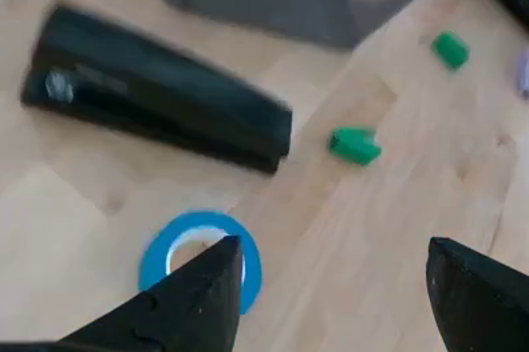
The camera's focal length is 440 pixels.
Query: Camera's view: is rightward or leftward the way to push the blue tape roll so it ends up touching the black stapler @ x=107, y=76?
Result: leftward
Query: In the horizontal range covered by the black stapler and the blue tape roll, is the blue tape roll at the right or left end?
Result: right
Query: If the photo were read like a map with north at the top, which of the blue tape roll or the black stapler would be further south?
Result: the blue tape roll
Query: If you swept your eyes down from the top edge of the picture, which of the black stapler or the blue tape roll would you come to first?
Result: the black stapler
